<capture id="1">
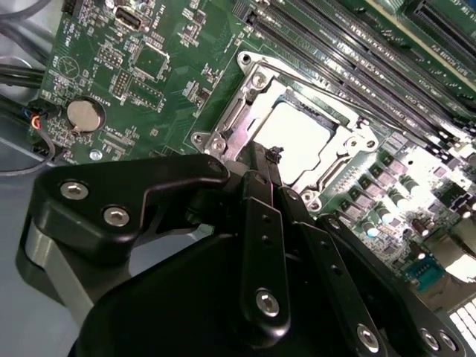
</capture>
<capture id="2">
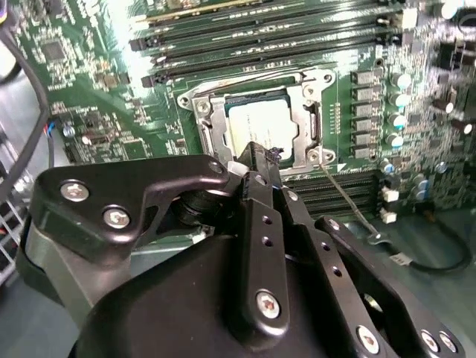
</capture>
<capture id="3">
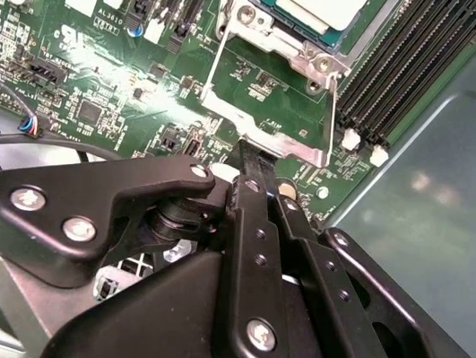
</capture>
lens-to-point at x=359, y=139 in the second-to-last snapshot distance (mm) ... 200
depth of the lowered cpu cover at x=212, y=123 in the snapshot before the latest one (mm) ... 197
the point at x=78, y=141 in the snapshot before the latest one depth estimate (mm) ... 213
